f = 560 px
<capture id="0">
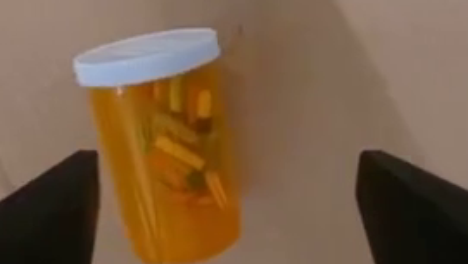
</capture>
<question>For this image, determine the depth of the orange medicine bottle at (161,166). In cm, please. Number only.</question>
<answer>16</answer>
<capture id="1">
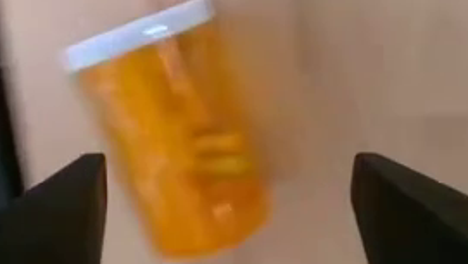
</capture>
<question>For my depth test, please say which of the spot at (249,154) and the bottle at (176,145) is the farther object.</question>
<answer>spot at (249,154)</answer>
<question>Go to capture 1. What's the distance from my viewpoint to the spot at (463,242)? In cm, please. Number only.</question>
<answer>8</answer>
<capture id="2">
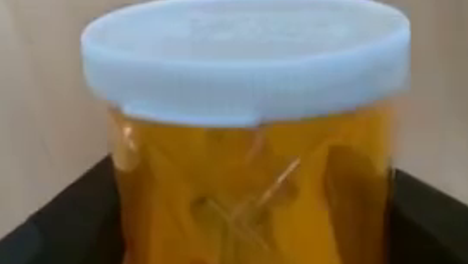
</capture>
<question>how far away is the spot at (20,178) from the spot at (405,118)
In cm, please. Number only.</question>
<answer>10</answer>
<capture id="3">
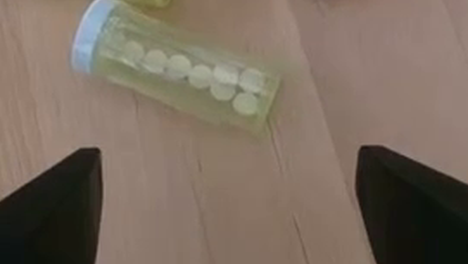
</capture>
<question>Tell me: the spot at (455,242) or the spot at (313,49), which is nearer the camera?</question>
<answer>spot at (455,242)</answer>
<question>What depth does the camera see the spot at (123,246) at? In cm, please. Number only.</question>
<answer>18</answer>
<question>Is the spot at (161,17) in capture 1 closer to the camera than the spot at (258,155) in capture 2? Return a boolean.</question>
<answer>False</answer>
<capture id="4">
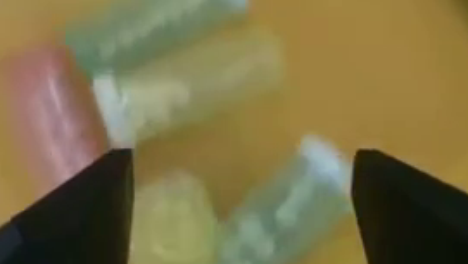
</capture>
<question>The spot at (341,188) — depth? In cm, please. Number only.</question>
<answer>19</answer>
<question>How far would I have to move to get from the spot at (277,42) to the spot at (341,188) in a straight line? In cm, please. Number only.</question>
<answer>6</answer>
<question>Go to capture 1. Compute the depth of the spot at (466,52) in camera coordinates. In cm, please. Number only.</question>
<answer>15</answer>
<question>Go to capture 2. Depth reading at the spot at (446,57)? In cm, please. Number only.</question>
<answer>15</answer>
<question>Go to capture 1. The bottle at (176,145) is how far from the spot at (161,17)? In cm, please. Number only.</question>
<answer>4</answer>
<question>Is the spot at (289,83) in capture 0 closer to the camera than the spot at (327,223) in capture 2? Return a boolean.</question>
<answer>False</answer>
